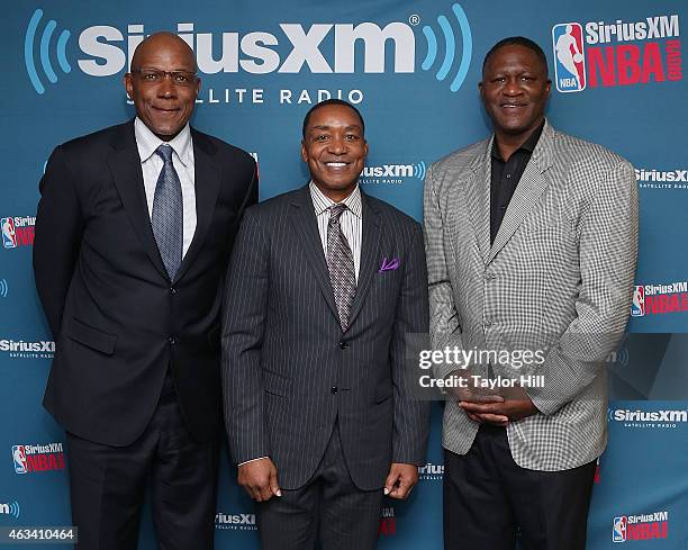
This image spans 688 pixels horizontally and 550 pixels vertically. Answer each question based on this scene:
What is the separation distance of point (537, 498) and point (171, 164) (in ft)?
4.72

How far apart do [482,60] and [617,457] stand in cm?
154

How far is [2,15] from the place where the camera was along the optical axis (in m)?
2.91

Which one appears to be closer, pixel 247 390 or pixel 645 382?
pixel 247 390

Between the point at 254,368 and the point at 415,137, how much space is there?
44.5 inches

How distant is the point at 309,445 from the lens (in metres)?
2.21

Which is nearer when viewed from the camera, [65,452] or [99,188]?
[99,188]

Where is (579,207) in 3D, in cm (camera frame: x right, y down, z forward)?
(67, -19, 224)

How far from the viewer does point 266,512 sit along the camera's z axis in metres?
2.26

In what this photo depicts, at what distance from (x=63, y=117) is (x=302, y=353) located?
4.61 ft

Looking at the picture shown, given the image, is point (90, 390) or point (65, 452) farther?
point (65, 452)

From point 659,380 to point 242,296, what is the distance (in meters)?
1.62

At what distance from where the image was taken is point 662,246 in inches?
113

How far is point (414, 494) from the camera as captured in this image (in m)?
2.93

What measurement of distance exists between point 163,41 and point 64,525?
183 cm

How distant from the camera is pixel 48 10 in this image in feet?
9.51

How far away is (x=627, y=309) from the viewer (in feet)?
7.25

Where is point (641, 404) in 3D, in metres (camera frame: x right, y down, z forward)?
(1.09, 0.48, 2.91)

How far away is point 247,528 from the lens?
9.68ft

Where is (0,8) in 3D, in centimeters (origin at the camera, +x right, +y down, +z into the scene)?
(-127, -98, 291)

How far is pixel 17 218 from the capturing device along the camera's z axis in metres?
2.93
